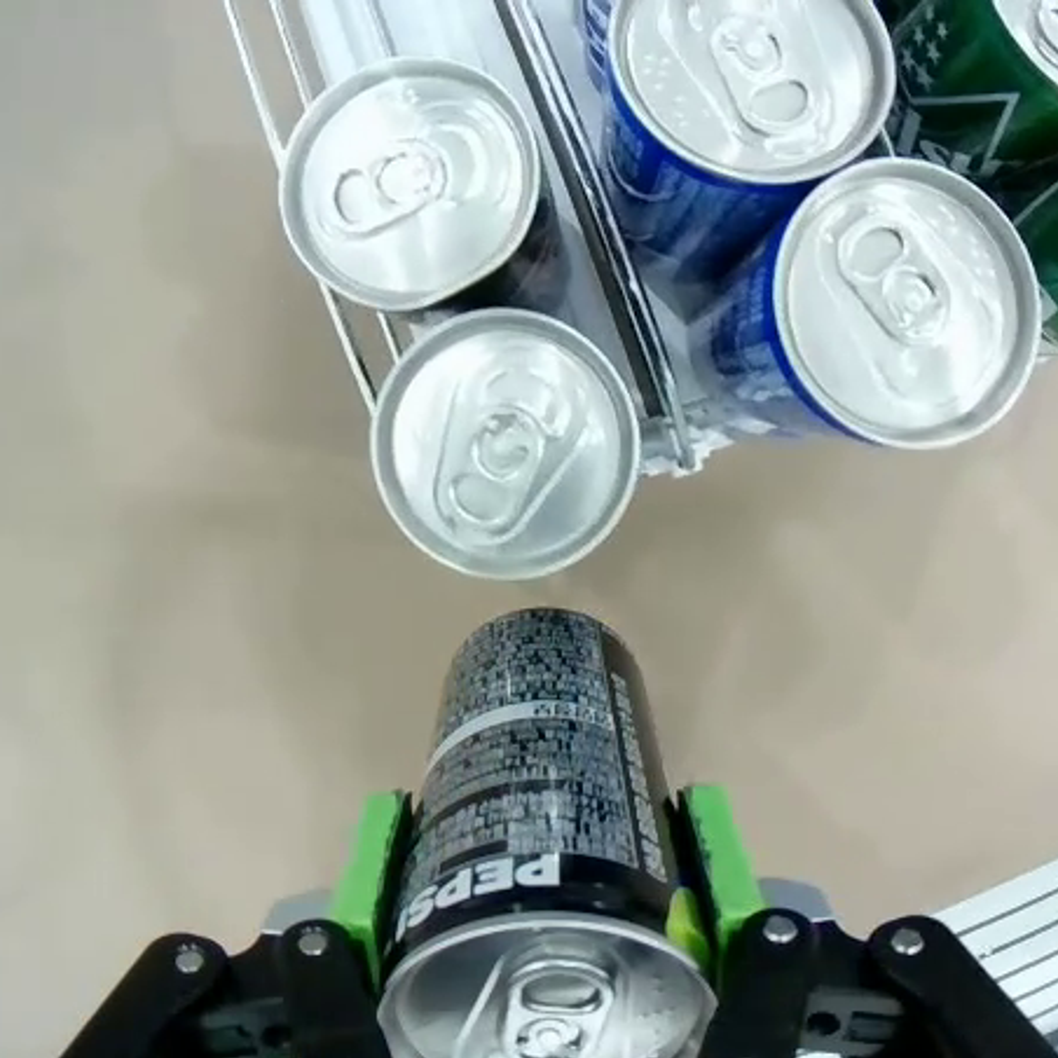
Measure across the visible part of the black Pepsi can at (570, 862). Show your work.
Physical size ≈ 4.1 cm
Endpoints: (406, 862), (677, 862)
Size in pixels = 677 - 406 = 271 px
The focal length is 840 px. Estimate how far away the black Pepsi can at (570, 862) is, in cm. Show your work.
Depth = focal length · physical size / size in pixels = 840 · 4.1 / 271 = 12.7 cm
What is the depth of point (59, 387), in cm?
28.9
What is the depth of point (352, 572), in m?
0.30
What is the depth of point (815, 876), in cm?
31.6
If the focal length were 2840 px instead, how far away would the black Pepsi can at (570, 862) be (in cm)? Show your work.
Depth = focal length · physical size / size in pixels = 2840 · 4.1 / 271 = 43.0 cm
